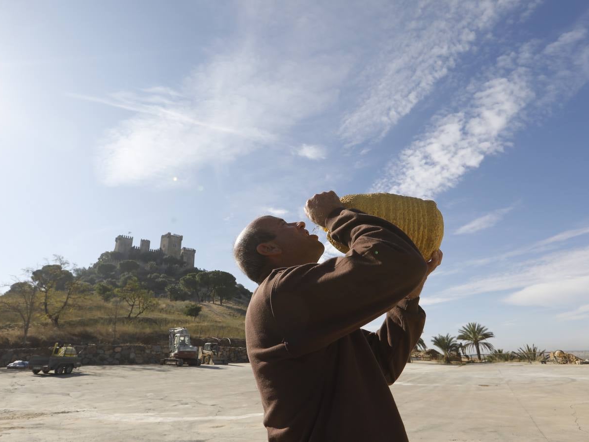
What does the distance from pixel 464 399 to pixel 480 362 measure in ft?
91.6

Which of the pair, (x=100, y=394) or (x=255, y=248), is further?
(x=100, y=394)

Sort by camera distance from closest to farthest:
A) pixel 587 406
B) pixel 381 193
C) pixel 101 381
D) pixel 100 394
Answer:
pixel 381 193 → pixel 587 406 → pixel 100 394 → pixel 101 381

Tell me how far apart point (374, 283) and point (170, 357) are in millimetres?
27881

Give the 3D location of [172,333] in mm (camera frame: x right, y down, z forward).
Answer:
(-8956, 8278, 28106)

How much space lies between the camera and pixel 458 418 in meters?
6.88

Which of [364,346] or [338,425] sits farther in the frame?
[364,346]

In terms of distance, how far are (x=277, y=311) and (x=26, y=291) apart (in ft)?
116

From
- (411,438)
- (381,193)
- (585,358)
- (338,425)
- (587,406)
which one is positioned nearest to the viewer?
(338,425)

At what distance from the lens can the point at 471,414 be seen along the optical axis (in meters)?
7.26

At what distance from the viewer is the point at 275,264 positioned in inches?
59.8

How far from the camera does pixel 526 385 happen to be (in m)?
12.2

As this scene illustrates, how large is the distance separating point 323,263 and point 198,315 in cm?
4878

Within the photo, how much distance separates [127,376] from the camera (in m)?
17.4

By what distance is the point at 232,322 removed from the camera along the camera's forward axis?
46.4 m

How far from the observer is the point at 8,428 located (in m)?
6.31

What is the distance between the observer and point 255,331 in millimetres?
1308

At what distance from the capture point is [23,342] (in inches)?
1059

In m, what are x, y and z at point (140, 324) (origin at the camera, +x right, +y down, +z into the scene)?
(-14.42, 9.79, 35.82)

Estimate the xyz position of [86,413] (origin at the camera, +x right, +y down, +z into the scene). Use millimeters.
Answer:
(-4227, 3921, 7729)

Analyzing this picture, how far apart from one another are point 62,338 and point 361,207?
112ft

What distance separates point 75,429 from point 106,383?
30.3 ft

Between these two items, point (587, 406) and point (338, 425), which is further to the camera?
point (587, 406)
